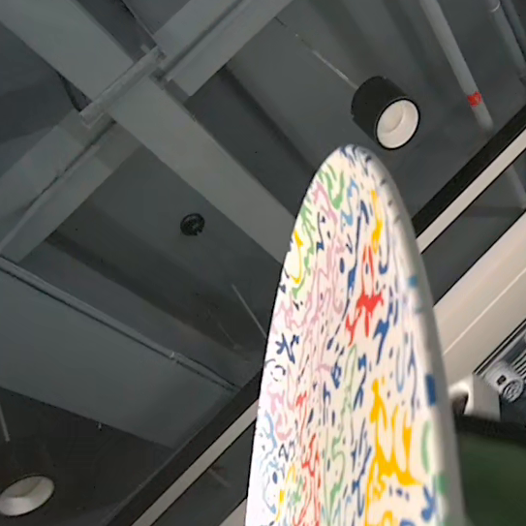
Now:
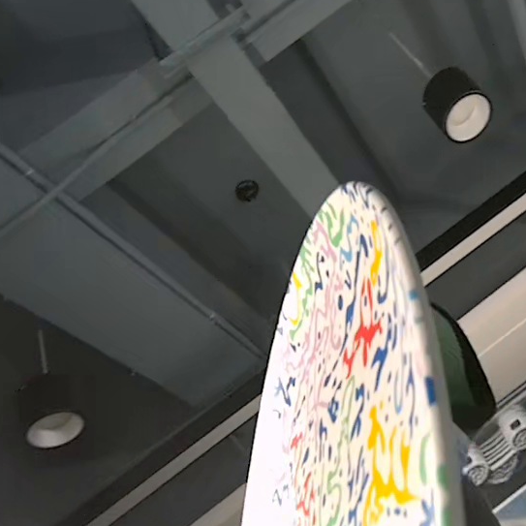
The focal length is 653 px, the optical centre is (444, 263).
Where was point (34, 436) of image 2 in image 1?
[4, 505]
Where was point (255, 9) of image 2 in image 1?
[170, 46]
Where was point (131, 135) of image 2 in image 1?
[62, 189]
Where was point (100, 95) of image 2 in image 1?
[24, 155]
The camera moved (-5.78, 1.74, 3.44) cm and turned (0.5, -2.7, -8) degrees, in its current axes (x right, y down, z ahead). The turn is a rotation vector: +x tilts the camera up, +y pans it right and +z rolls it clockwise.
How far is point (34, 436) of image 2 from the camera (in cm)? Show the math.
Same point in image 1: (4, 505)
Lens distortion: small, but non-square pixels can throw off triangulation
Estimated depth ≈ 183.8 cm
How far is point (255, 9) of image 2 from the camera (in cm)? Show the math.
Same point in image 1: (170, 46)
Lens distortion: small, but non-square pixels can throw off triangulation
Estimated depth ≈ 160.9 cm
